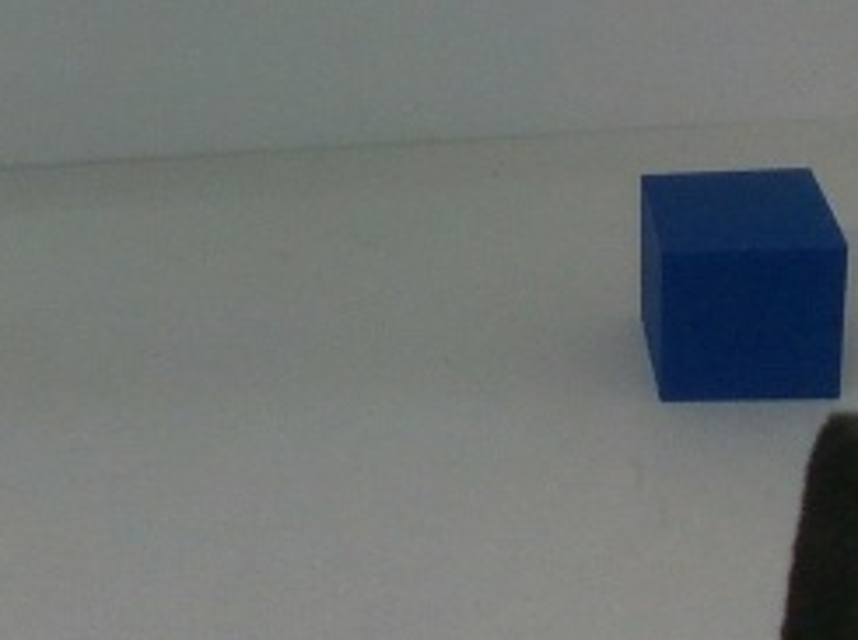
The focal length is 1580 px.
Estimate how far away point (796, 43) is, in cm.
62.7
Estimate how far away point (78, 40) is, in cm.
65.7
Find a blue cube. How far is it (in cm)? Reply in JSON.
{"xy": [744, 253], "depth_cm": 44.1}
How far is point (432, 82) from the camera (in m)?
0.649
